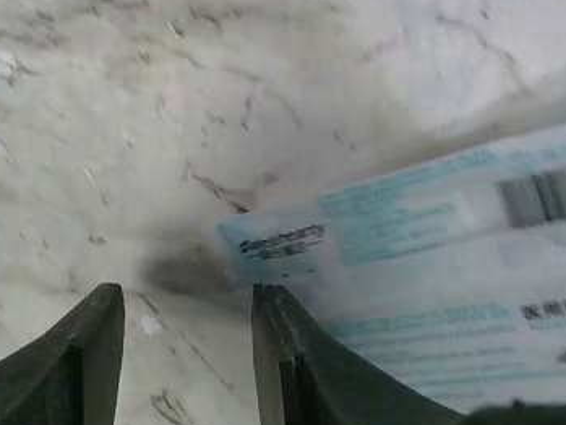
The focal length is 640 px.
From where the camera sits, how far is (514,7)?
11.7 centimetres

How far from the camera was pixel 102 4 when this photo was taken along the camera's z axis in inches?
5.05

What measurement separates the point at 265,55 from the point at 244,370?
8.2 centimetres

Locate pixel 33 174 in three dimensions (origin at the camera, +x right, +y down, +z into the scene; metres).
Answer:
(-0.060, -0.009, 0.149)

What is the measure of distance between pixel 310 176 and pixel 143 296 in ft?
0.18

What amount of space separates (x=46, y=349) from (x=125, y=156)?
2.24 inches

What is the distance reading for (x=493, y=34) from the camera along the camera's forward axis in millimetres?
120

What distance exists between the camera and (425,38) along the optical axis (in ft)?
0.40

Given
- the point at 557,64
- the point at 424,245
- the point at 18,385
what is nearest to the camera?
the point at 18,385

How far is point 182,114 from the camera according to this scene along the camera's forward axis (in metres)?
0.14

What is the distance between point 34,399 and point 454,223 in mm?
91

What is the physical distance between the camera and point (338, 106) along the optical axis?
13.0 centimetres

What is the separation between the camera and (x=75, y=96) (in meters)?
0.14

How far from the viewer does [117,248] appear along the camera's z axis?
15.5 cm

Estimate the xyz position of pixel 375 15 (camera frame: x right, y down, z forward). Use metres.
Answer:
(0.017, -0.037, 0.121)

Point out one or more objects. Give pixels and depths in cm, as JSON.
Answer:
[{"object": "flat white-and-blue packet", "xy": [506, 263], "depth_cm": 13.9}]

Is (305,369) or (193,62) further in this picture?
(193,62)

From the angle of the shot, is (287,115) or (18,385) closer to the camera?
(18,385)
